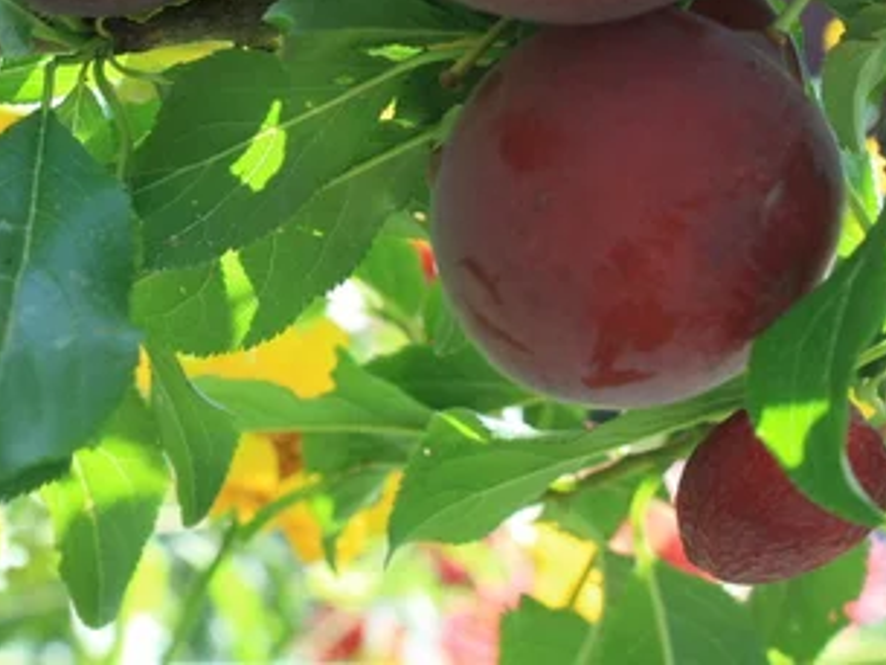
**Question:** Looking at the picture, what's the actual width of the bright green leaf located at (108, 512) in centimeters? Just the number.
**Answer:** 1.8

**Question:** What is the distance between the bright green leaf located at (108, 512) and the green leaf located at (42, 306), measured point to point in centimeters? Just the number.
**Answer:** 11.8

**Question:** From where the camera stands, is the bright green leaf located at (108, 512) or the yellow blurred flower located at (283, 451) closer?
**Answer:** bright green leaf

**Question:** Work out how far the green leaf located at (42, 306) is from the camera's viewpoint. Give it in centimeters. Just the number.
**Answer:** 37.3

